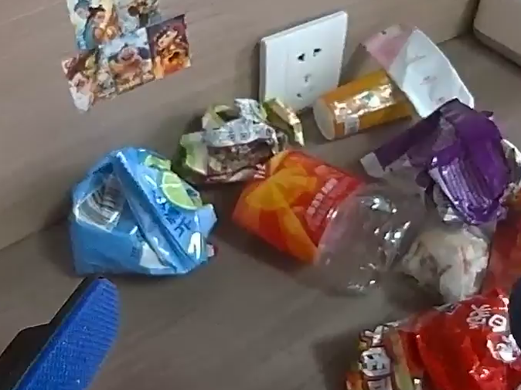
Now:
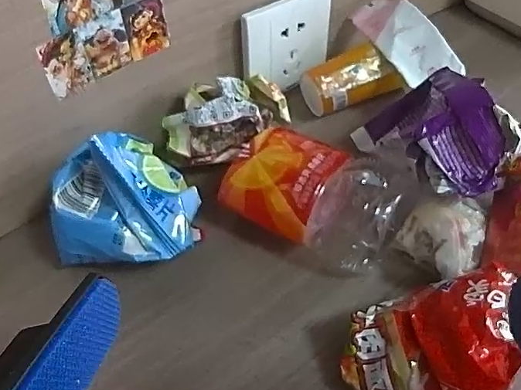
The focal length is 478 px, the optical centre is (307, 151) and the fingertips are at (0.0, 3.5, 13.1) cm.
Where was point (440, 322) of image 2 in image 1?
[443, 343]
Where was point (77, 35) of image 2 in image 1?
[103, 52]
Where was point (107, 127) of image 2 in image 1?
[127, 141]
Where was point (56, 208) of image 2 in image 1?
[75, 220]
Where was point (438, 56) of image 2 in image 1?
[448, 87]
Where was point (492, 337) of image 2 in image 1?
[492, 359]
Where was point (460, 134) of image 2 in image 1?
[468, 165]
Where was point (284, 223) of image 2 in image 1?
[297, 244]
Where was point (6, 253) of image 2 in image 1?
[21, 258]
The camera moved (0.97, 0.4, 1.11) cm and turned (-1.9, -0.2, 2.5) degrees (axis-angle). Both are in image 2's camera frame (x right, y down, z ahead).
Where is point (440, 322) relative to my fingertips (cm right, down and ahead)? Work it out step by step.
In image 1: (443, 343)
Lens distortion: too large to triangulate
Estimated depth ≈ 20.4 cm
Right of the camera ≈ 6.1 cm
Down from the camera ≈ 7.9 cm
From the fingertips = (right, down, depth) − fingertips = (6.1, 7.9, 20.4) − (0.0, 3.5, 13.1) = (6.1, 4.4, 7.3) cm
Between the fingers? no
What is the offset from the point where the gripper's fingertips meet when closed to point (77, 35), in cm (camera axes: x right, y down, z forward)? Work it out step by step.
In image 1: (103, 52)
Lens distortion: too large to triangulate
Estimated depth ≈ 24.5 cm
Right of the camera ≈ -13.1 cm
Down from the camera ≈ -6.6 cm
From the fingertips = (right, down, depth) − fingertips = (-13.1, -6.6, 24.5) − (0.0, 3.5, 13.1) = (-13.1, -10.1, 11.4) cm
Between the fingers? no
